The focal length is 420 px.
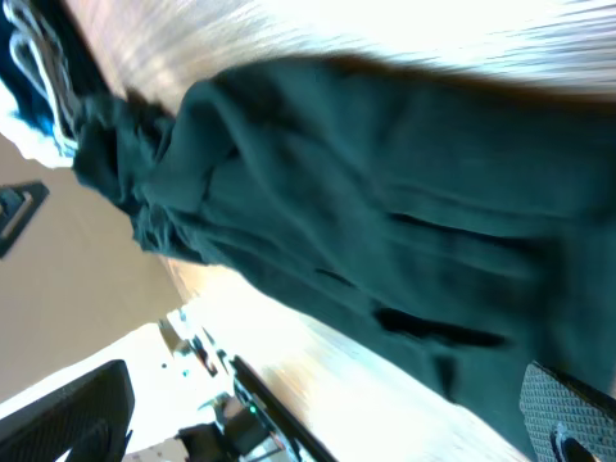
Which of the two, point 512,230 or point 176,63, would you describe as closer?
point 512,230

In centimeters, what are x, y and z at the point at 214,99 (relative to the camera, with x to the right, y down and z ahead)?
(-4.2, -6.0, 19.2)

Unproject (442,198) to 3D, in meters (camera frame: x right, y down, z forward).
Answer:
(0.036, -0.009, 0.108)

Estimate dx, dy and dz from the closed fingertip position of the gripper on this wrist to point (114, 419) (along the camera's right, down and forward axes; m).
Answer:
(-0.047, 0.005, -0.005)

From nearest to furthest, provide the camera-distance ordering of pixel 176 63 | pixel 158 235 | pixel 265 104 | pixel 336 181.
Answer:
pixel 336 181 < pixel 265 104 < pixel 176 63 < pixel 158 235

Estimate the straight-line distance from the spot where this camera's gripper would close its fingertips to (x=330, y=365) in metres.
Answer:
0.265

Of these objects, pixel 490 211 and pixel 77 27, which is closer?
pixel 490 211

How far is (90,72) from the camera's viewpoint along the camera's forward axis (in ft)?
1.777

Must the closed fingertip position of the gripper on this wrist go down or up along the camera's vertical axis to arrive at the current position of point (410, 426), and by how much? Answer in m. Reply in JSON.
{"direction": "down", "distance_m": 0.096}

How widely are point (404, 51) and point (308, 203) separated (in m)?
0.064

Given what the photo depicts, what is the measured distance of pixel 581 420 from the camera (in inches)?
2.80

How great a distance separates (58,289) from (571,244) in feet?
3.461

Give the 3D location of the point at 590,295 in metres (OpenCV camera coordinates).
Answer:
(0.079, 0.018, 0.110)

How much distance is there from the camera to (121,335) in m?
1.029

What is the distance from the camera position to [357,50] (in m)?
0.147

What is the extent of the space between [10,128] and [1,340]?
0.553m

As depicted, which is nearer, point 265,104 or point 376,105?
point 376,105

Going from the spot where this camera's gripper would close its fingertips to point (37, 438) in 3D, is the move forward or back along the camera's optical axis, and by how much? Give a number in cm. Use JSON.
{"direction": "back", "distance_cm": 2.7}

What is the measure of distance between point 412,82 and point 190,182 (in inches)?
7.53

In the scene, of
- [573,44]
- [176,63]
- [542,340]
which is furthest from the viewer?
[176,63]

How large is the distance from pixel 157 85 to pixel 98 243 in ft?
2.351

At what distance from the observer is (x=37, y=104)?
1.811 feet

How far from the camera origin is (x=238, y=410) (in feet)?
2.218

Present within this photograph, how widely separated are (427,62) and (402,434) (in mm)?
261

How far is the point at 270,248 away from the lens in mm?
277

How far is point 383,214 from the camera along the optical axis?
12.3 cm

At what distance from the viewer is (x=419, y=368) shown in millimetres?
185
